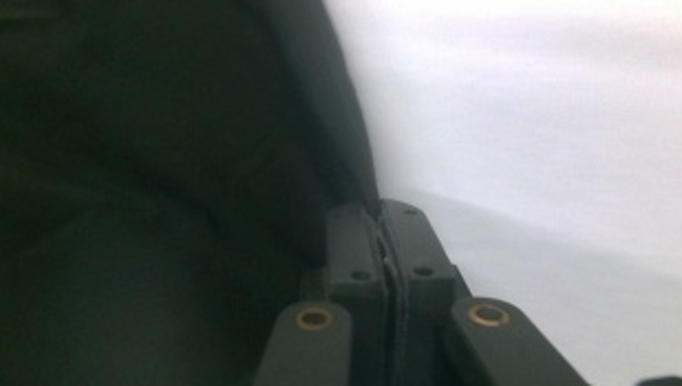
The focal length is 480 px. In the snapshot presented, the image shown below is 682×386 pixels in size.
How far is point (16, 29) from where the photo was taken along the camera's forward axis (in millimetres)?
200

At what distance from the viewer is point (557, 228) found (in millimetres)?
142

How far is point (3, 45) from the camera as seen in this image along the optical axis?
0.200 m

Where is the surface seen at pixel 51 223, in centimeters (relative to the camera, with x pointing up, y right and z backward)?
(-1.2, -11.3, -18.3)

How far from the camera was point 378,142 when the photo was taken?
168mm

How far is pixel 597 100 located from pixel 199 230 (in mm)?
135

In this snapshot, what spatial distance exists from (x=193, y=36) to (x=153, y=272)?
0.091m

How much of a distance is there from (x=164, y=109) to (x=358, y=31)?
0.079 meters

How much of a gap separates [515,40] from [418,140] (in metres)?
0.042

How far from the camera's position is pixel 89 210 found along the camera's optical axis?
18.2 centimetres

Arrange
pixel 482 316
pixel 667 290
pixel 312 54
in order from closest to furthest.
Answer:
1. pixel 482 316
2. pixel 667 290
3. pixel 312 54

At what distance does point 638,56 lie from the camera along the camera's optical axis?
0.137 m

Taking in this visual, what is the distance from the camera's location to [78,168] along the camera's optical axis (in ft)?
0.614

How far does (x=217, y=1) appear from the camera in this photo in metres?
0.185

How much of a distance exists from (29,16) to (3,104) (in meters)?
0.039

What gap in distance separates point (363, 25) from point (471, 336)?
0.436 ft

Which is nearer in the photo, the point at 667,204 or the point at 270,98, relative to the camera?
the point at 667,204

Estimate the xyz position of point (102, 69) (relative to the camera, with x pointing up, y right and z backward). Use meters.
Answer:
(0.050, -0.096, -0.192)

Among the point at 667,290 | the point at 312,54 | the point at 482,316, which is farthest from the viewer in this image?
the point at 312,54

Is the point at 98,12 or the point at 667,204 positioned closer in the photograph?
the point at 667,204

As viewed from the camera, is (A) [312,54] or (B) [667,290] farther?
(A) [312,54]

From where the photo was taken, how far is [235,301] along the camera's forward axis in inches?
6.36

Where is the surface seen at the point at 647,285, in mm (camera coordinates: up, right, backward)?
(-25, 83, -131)
